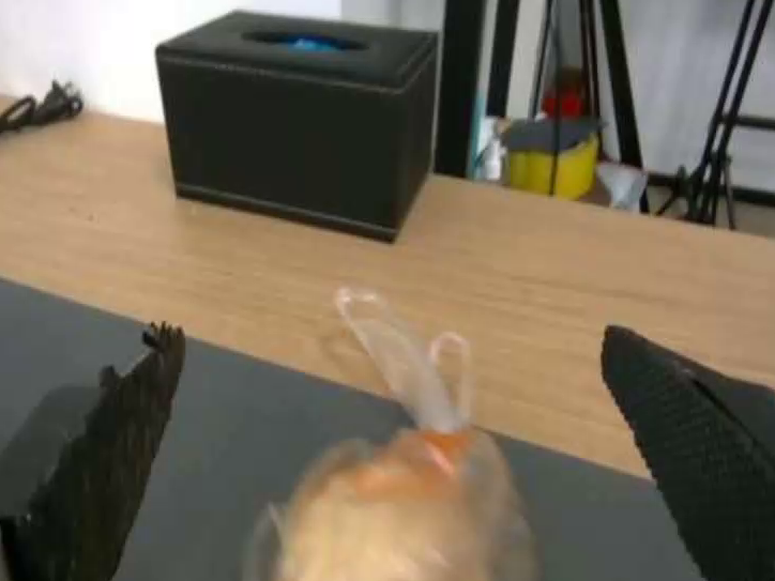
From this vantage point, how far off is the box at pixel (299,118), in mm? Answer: From the lens, the box at pixel (299,118) is about 370 millimeters away.
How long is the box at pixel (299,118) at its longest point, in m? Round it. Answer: Measured along its longest side, the box at pixel (299,118) is about 0.21 meters.
